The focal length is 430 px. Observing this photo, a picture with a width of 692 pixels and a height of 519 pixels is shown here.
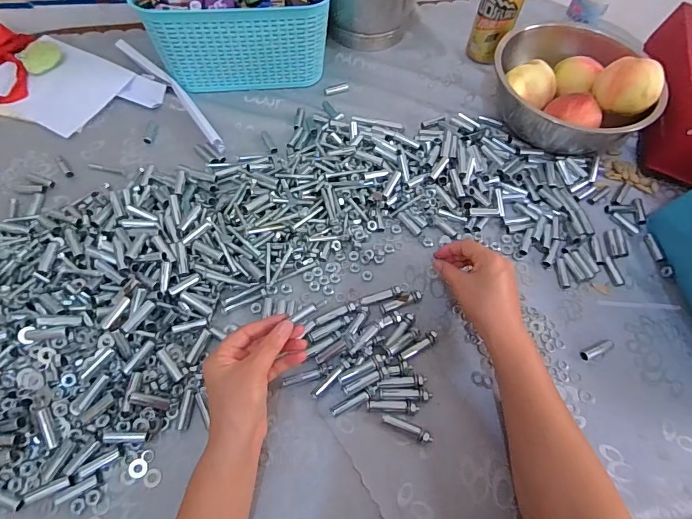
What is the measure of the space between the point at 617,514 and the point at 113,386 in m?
0.477

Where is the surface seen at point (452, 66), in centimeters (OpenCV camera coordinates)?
(18.1, -32.9, 73.0)

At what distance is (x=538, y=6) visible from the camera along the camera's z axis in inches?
33.69

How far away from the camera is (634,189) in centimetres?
61.6

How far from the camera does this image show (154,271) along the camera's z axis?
0.503m

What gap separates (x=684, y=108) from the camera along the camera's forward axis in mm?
568

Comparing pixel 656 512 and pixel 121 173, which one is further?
pixel 121 173

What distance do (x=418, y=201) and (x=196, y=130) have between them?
13.55 inches

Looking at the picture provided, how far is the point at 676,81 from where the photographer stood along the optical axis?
609mm

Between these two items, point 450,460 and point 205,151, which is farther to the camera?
point 205,151

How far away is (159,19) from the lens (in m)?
0.572

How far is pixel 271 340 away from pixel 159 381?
14.4 centimetres

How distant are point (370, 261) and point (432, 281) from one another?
8.2 centimetres

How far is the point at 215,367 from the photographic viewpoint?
0.390m

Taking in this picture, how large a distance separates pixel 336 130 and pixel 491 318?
0.348 meters

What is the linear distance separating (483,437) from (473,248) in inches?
7.78

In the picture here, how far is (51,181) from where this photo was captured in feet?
1.925

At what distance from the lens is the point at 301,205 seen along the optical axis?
1.804ft

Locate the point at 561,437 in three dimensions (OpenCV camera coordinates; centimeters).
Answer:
(19.5, 16.0, 38.6)

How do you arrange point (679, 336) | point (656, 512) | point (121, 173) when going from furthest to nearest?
point (121, 173)
point (679, 336)
point (656, 512)

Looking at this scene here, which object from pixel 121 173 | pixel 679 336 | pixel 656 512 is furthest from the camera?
pixel 121 173

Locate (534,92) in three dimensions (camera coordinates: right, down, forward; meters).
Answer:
(0.278, -0.246, 0.630)
